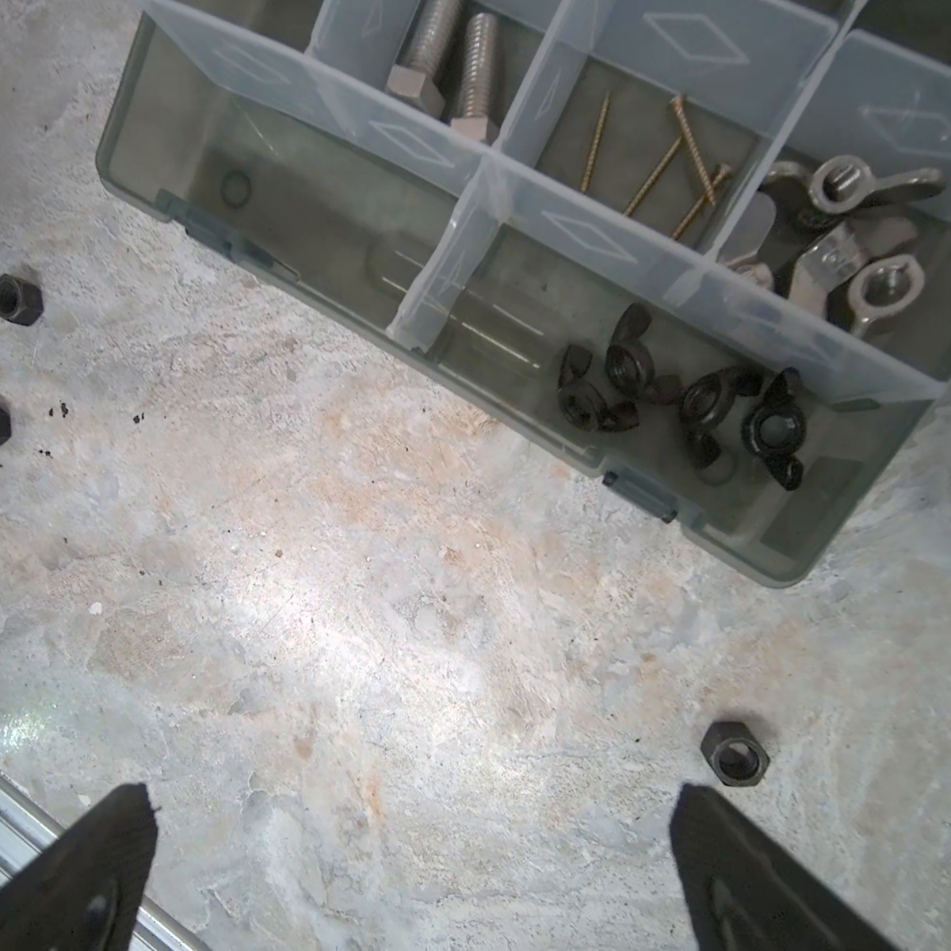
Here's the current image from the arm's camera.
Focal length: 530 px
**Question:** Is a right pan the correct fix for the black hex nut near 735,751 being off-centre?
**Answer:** yes

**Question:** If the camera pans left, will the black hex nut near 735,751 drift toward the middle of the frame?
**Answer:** no

